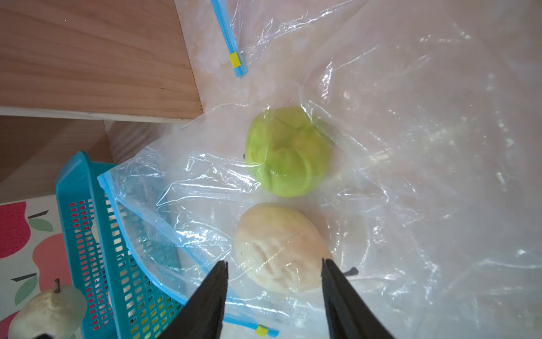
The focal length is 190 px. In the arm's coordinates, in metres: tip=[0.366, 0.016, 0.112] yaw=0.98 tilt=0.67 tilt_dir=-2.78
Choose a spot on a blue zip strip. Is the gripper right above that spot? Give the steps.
Blue zip strip: at (224, 23)
Going straight down, the gripper lands at: (331, 213)
Offset right in the image ~ -0.111 m
Offset up in the image ~ 0.180 m
Image right, in the arm's axes = (cos(yaw), sin(yaw)) = (cos(0.98), sin(0.98)) = (0.557, 0.830)
Image up, in the arm's axes = (-sin(yaw), cos(yaw)) = (-0.830, 0.557)
Move = offset right * image right + offset up * image up = -0.111 * (0.557, 0.830) + 0.180 * (-0.830, 0.557) = (-0.211, 0.008) m
Goal = tip + move = (0.366, 0.016) + (-0.211, 0.008) = (0.155, 0.024) m
Length of the move = sqrt((-0.211)**2 + 0.008**2) = 0.211 m
Lined up (within 0.02 m)? 0.211 >= 0.02, so no
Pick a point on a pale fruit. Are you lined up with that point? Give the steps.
Pale fruit: at (281, 249)
Going straight down, the gripper lands at: (331, 213)
Offset right in the image ~ -0.021 m
Offset up in the image ~ -0.014 m
Image right, in the arm's axes = (cos(yaw), sin(yaw)) = (cos(0.98), sin(0.98)) = (0.557, 0.830)
Image up, in the arm's axes = (-sin(yaw), cos(yaw)) = (-0.830, 0.557)
Move = offset right * image right + offset up * image up = -0.021 * (0.557, 0.830) + (-0.014) * (-0.830, 0.557) = (0.000, -0.025) m
Goal = tip + move = (0.366, 0.016) + (0.000, -0.025) = (0.366, -0.009) m
Length of the move = sqrt(0.000**2 + (-0.025)**2) = 0.025 m
Lined up (within 0.02 m)? 0.025 >= 0.02, so no
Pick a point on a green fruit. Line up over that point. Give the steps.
Green fruit: at (288, 150)
Going straight down, the gripper lands at: (331, 213)
Offset right in the image ~ -0.013 m
Offset up in the image ~ 0.057 m
Image right, in the arm's axes = (cos(yaw), sin(yaw)) = (cos(0.98), sin(0.98)) = (0.557, 0.830)
Image up, in the arm's axes = (-sin(yaw), cos(yaw)) = (-0.830, 0.557)
Move = offset right * image right + offset up * image up = -0.013 * (0.557, 0.830) + 0.057 * (-0.830, 0.557) = (-0.055, 0.021) m
Goal = tip + move = (0.366, 0.016) + (-0.055, 0.021) = (0.311, 0.037) m
Length of the move = sqrt((-0.055)**2 + 0.021**2) = 0.059 m
Lined up already (within 0.02 m)? 0.059 >= 0.02, so no
